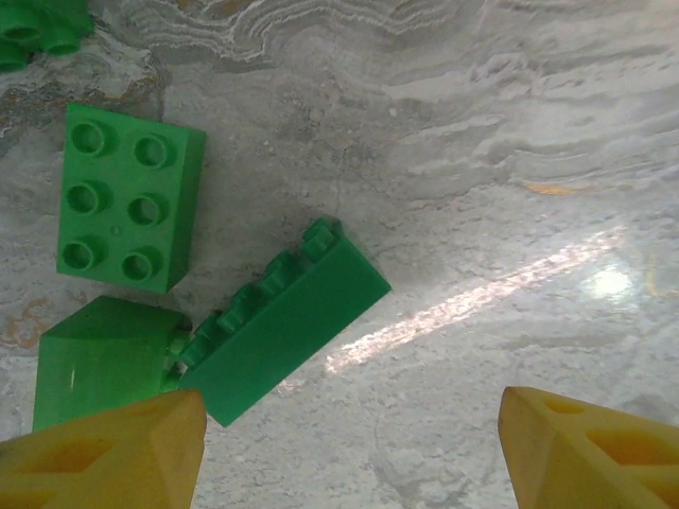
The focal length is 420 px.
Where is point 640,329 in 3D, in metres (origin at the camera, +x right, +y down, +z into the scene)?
(0.111, 0.028, 0.154)

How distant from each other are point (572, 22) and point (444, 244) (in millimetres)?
79

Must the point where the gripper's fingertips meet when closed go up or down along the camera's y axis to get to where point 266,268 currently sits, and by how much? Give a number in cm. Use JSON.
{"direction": "up", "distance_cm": 3.1}

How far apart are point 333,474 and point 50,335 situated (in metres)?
0.111

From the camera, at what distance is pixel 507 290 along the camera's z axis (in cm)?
14.8

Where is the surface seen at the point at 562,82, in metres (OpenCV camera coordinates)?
(0.070, -0.055, 0.131)

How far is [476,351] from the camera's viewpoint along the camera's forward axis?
15.3 cm

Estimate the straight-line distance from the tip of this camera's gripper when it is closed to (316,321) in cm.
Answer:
2.8

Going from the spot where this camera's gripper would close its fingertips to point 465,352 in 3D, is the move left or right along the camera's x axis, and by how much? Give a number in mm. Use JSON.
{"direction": "right", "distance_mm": 43}

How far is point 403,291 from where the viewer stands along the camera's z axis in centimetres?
14.6

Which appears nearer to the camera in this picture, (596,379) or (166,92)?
(166,92)

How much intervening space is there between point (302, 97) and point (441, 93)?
4.4 centimetres

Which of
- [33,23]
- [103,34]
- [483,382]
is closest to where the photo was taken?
[33,23]

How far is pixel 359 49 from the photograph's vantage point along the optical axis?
0.413ft

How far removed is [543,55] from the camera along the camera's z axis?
0.129 m

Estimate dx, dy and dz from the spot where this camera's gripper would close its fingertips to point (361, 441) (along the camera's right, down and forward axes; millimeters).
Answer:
(5, 37, 66)

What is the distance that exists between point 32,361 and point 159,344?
0.185 ft

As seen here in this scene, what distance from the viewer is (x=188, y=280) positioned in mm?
141

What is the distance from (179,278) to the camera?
5.25 inches

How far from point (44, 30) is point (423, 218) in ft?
0.390

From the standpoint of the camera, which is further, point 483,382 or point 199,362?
point 483,382

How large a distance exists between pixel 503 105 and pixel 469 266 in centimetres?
5.4

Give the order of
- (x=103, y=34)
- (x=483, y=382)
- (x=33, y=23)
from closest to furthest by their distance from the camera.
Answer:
(x=33, y=23) → (x=103, y=34) → (x=483, y=382)

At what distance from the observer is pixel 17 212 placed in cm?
13.2

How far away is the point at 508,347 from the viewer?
153 millimetres

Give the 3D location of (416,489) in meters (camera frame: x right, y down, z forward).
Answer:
(0.029, 0.094, 0.166)

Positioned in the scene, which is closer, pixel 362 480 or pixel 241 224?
pixel 241 224
